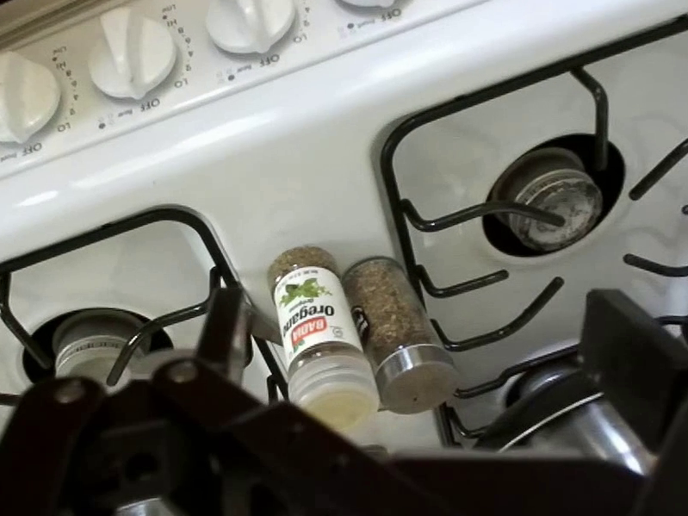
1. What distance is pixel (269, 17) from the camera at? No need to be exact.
around 323 millimetres
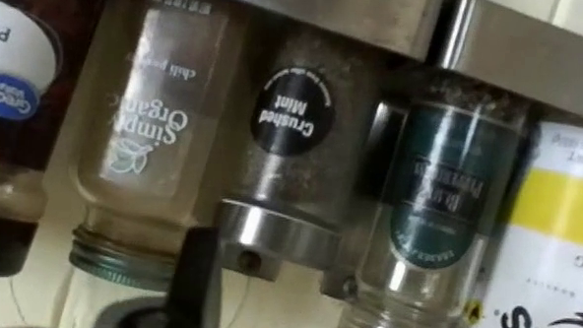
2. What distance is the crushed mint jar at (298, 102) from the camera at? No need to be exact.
around 238 millimetres
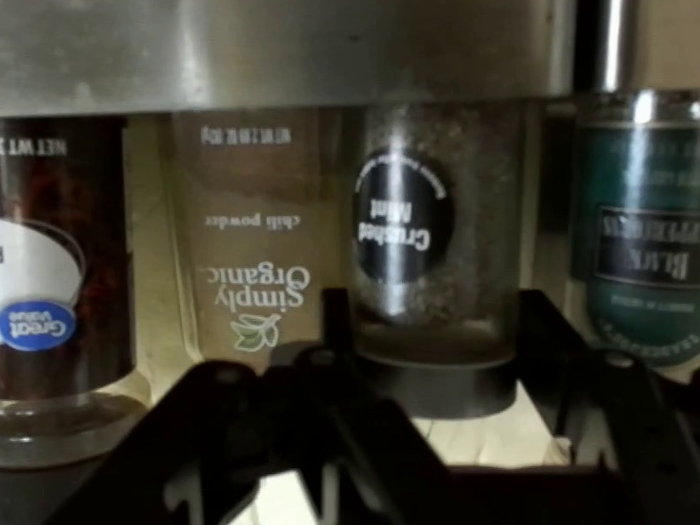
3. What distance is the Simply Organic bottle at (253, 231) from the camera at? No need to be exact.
around 151 millimetres
